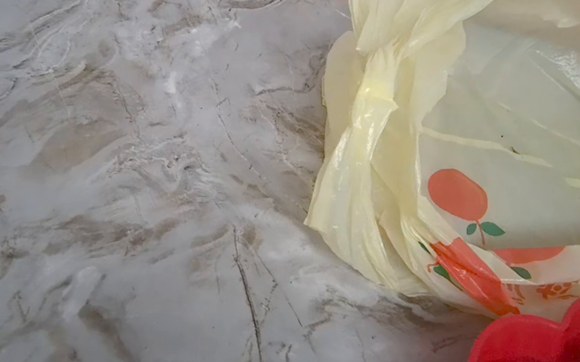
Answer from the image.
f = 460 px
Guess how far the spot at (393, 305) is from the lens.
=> 11.5 inches.
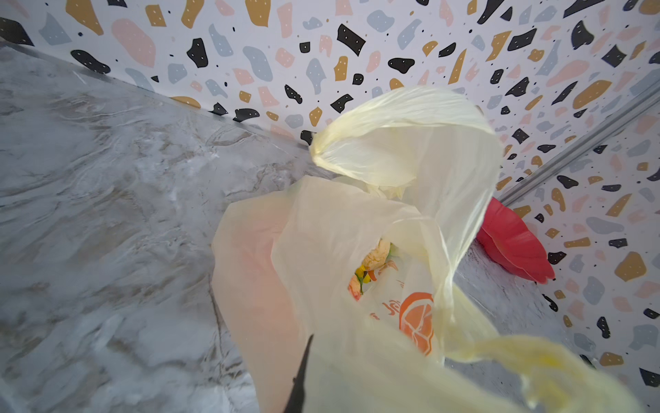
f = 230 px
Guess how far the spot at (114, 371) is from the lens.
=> 7.9 inches.
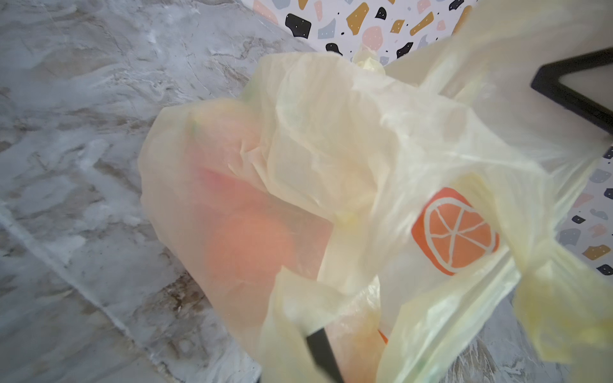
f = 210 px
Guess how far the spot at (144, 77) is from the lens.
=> 8.7 inches.
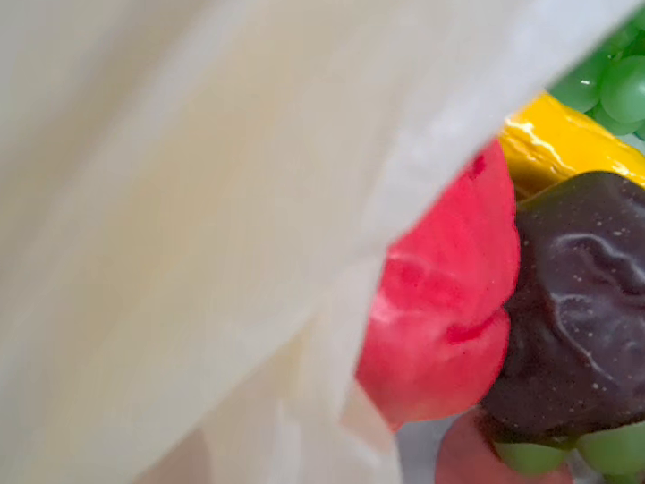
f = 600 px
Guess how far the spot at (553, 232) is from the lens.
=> 4.7 inches.
